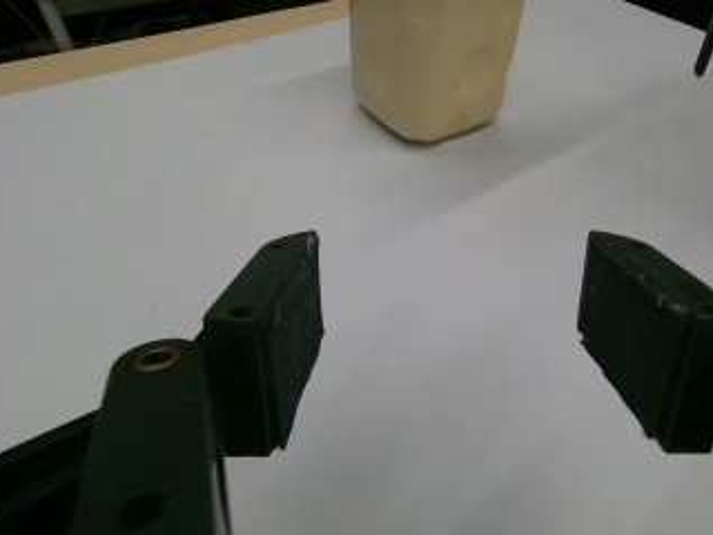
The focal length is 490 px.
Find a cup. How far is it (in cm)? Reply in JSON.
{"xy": [435, 61], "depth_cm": 25.8}
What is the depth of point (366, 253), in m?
0.24
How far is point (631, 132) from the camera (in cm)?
33.7
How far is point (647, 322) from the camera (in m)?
0.09
